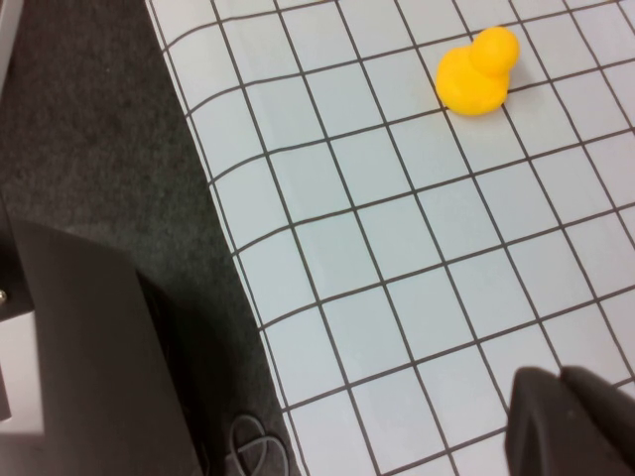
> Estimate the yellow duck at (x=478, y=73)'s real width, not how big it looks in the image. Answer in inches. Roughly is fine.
It's about 2 inches across.
